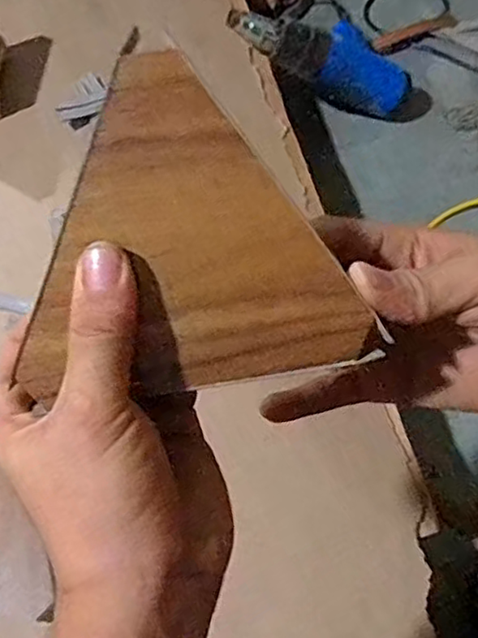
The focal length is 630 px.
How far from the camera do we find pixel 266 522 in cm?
57.0

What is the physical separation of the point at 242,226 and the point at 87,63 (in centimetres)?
77.9

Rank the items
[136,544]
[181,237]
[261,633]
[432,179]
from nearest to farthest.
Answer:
[136,544], [181,237], [261,633], [432,179]

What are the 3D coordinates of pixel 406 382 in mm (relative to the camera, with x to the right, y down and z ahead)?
(87, 35, 330)

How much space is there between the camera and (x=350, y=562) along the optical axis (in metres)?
0.55

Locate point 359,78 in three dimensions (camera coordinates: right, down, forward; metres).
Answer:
(0.170, -0.337, 0.936)

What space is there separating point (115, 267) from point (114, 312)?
18 millimetres

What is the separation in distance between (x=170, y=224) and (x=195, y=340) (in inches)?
1.84

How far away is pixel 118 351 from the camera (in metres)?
0.23

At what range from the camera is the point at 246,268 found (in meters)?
0.26

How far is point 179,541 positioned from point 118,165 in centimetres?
14.4

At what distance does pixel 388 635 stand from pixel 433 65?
2.954 ft

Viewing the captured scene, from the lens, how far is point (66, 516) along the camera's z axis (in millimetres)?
226

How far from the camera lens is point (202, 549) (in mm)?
241

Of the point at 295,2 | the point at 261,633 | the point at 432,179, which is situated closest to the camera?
the point at 261,633

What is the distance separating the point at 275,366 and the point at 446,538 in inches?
19.76

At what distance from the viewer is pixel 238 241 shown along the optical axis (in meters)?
0.26

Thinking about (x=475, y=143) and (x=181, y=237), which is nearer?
(x=181, y=237)

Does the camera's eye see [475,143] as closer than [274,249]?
No

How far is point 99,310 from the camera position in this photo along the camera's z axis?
23.6cm

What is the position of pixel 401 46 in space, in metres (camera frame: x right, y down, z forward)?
(0.269, -0.446, 1.099)

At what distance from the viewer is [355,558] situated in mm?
555
